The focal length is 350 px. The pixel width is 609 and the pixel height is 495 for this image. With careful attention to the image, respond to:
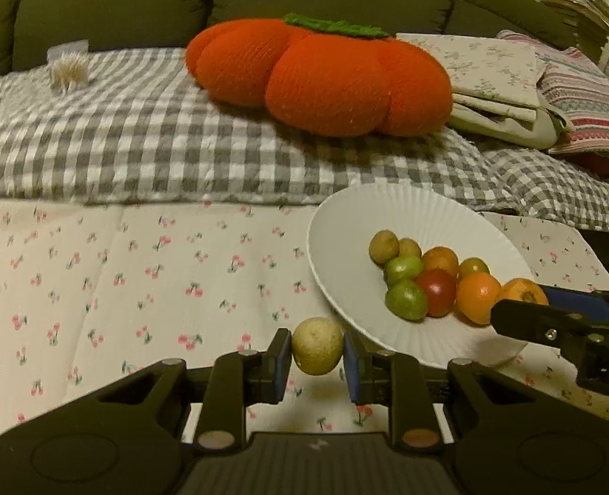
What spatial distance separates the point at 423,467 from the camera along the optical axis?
0.050 meters

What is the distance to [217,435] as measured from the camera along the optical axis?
0.202 feet

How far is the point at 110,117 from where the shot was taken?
0.335 m

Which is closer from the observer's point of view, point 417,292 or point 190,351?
point 190,351

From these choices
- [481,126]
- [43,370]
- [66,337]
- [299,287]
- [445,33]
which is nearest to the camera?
[43,370]

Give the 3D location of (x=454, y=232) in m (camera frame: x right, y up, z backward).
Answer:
(0.155, 0.016, -0.337)

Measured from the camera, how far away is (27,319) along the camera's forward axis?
21.3 centimetres

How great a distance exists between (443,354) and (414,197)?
0.186 meters

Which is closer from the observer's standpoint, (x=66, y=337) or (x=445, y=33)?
(x=66, y=337)

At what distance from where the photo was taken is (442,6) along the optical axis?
688 millimetres

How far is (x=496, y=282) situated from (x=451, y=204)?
132mm

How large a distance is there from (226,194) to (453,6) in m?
0.841

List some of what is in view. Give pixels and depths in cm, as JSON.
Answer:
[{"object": "small pale yellow-brown fruit", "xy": [317, 346], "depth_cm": 14.5}, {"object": "cherry-print tablecloth", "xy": [89, 296], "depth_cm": 24.4}]

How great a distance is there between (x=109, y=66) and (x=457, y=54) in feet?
2.273

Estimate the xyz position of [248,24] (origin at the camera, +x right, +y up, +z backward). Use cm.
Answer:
(-7.1, 27.5, -36.2)

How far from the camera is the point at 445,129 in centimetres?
51.7

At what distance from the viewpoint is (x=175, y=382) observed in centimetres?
8.4

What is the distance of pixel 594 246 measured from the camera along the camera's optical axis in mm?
503
